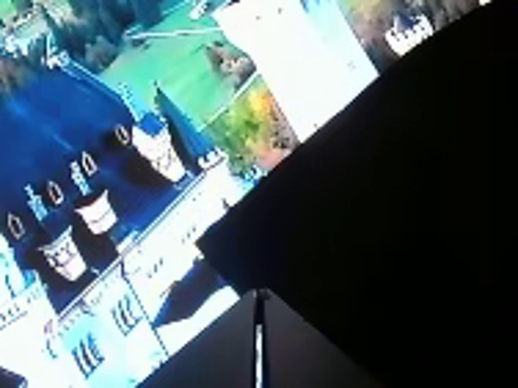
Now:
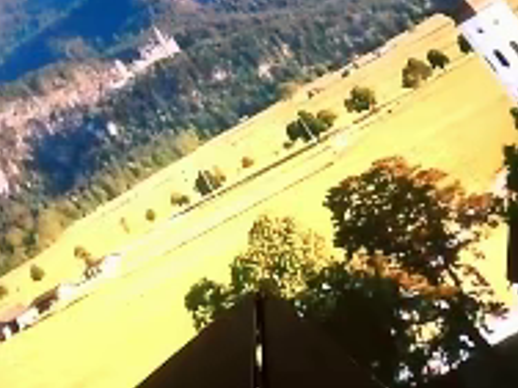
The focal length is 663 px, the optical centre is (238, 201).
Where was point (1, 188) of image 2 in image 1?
out of view
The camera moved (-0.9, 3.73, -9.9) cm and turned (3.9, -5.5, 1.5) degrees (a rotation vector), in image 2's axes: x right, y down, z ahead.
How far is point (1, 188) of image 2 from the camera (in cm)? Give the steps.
Match in image 1: out of view, so can't triangulate
Depth by eye ≈ 55.2 cm
